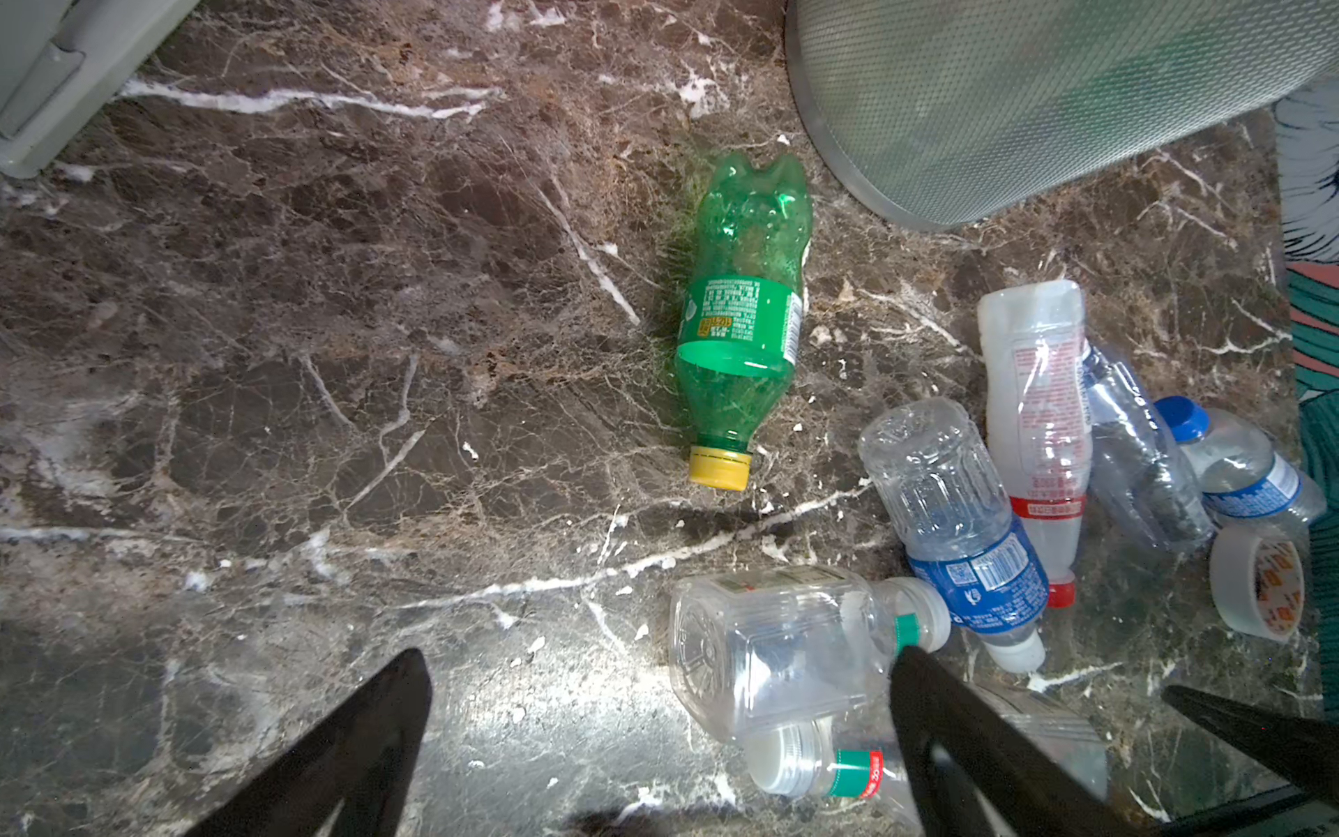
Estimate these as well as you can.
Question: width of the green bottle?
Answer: About 5.8 cm.

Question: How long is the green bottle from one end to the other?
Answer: About 14.9 cm.

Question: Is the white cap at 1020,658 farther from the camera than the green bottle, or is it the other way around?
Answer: The white cap.

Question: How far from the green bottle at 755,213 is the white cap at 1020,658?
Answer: About 29.2 cm.

